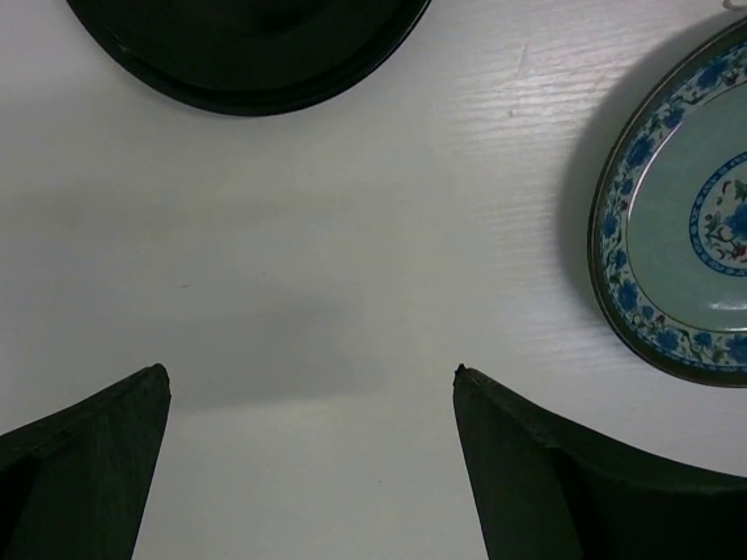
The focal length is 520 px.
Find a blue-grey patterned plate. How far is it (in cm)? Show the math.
Pixel: (670, 209)
Opposite edges: (668, 75), (668, 371)
Size in the image = 371 - 75 = 296 px
True size ≈ 12.0 cm
Depth = focal length × true size / size in the image = 520 × 12.0 / 296 = 21.1 cm
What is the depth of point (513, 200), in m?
0.216
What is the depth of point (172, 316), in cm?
24.6
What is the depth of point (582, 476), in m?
0.075
